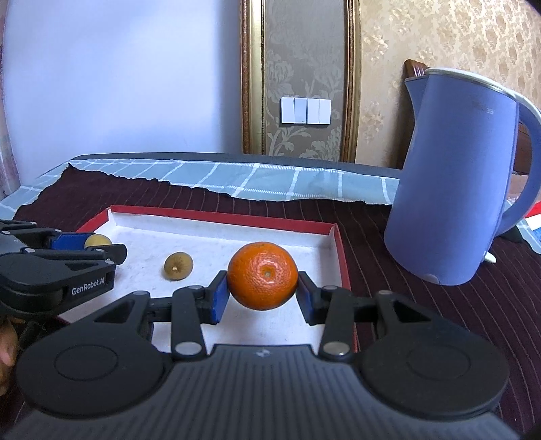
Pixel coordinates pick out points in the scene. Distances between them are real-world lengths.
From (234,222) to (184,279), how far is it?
0.306ft

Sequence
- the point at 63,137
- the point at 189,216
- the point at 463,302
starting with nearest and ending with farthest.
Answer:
the point at 463,302 → the point at 189,216 → the point at 63,137

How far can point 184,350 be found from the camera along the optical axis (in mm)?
56

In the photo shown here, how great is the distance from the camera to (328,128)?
0.834 metres

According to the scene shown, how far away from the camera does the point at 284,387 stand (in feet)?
0.145

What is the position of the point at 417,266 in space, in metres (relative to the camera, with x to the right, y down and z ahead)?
(0.178, 0.060, 0.246)

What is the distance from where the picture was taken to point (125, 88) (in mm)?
792

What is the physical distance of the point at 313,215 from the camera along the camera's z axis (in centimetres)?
36.3

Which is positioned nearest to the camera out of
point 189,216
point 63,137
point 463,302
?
point 463,302

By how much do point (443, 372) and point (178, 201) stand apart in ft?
1.365

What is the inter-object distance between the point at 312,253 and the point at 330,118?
2.206 ft

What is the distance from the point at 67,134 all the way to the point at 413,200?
1244mm

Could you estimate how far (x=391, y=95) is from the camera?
32.44 inches

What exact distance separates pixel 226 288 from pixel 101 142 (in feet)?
3.476

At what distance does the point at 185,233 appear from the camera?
31.8 centimetres

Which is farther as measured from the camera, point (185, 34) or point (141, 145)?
point (141, 145)

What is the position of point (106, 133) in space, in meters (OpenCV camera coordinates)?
(-0.644, -0.336, 0.866)

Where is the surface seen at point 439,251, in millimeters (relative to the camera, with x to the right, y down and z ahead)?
(193, 40, 223)

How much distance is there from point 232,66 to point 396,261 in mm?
826

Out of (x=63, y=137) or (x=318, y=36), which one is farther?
(x=63, y=137)

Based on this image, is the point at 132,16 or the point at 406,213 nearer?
the point at 406,213

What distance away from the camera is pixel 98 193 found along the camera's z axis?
445 millimetres

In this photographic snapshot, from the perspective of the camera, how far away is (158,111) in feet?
2.795
